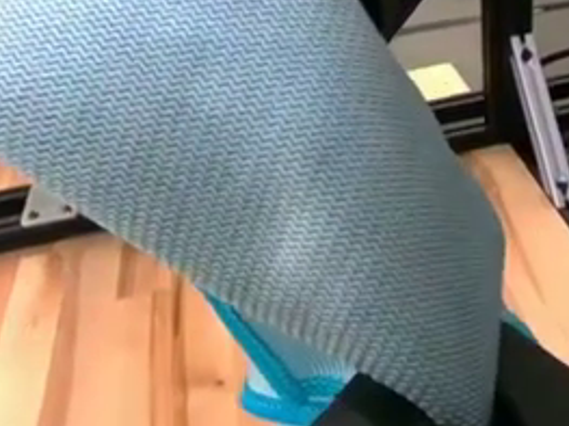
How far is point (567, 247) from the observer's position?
0.518m

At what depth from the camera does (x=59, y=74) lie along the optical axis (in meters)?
0.071

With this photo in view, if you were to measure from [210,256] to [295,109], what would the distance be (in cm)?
1.8

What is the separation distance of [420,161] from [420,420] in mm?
29

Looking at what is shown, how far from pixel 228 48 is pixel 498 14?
561mm

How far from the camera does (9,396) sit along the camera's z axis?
1.677 feet

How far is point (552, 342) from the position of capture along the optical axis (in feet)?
1.473

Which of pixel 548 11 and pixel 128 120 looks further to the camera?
pixel 548 11

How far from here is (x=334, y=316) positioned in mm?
76

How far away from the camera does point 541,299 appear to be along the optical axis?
483mm

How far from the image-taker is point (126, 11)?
0.234 ft

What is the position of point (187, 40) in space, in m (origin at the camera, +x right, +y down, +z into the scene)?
(-0.009, -0.017, 0.071)

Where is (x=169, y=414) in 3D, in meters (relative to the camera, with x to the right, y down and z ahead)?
(-0.072, 0.131, 0.471)

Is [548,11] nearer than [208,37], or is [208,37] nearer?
[208,37]

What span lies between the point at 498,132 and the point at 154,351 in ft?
1.189

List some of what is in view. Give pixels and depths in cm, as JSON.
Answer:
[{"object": "blue towel", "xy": [435, 370], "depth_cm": 7.8}]

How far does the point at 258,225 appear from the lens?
0.075 meters

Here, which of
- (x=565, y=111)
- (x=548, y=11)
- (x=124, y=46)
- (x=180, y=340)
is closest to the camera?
(x=124, y=46)
